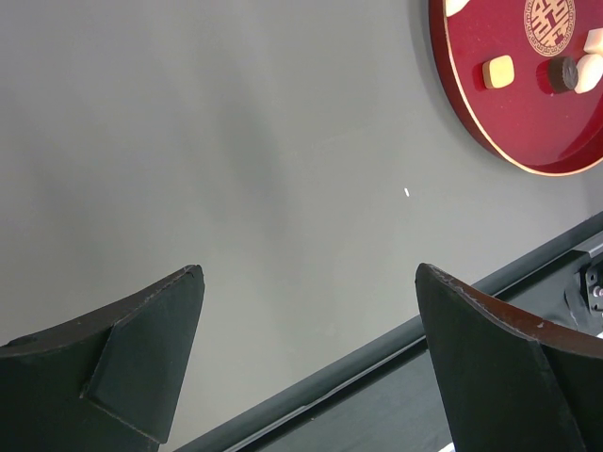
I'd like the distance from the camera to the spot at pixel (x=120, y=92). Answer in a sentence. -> The spot at pixel (x=120, y=92) sits 23.1 cm from the camera.
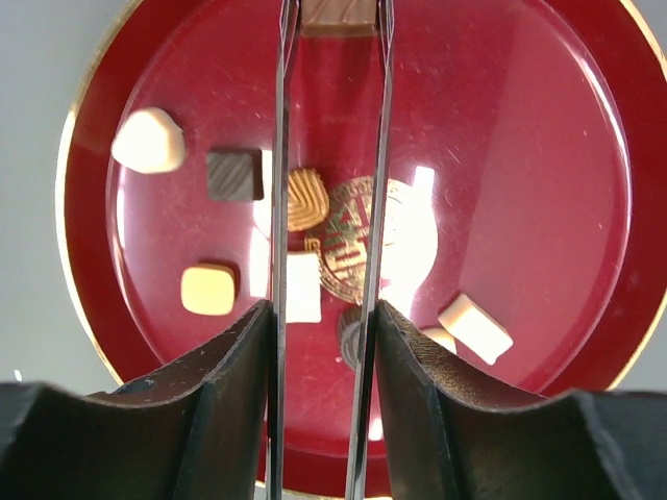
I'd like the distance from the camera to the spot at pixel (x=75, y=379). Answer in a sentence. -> The spot at pixel (x=75, y=379) sits 24.5 cm from the camera.
